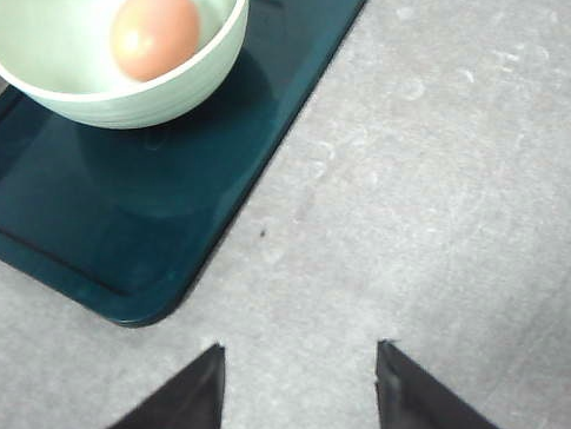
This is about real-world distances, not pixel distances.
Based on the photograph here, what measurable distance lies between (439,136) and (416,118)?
0.02 metres

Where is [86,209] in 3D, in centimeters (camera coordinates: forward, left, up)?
(28.2, 10.4, 0.3)

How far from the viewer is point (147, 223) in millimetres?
274

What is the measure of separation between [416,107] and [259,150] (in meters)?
0.09

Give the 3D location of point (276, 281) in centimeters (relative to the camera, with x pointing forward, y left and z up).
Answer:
(25.7, 0.5, -3.2)

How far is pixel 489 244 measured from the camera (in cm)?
25.3

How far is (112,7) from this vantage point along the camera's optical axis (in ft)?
1.00

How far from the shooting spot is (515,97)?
28.8 centimetres

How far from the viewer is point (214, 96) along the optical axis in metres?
0.31

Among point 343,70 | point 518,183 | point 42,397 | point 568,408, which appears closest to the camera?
point 568,408

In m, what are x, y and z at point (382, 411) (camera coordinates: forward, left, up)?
(0.112, -0.021, -0.042)

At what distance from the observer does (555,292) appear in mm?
240

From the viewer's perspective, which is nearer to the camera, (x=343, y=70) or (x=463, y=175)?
(x=463, y=175)

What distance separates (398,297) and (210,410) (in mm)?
158

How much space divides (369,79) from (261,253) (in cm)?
12.0

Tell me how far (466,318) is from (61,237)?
203 millimetres

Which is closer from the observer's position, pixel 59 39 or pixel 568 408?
pixel 568 408

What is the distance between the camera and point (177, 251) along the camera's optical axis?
26.4cm

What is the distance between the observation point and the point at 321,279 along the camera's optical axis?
0.26 meters

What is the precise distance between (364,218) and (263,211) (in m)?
0.05

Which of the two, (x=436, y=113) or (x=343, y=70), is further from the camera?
(x=343, y=70)

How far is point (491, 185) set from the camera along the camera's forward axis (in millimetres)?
267

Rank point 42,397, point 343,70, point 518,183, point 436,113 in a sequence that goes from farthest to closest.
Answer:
point 343,70
point 436,113
point 518,183
point 42,397
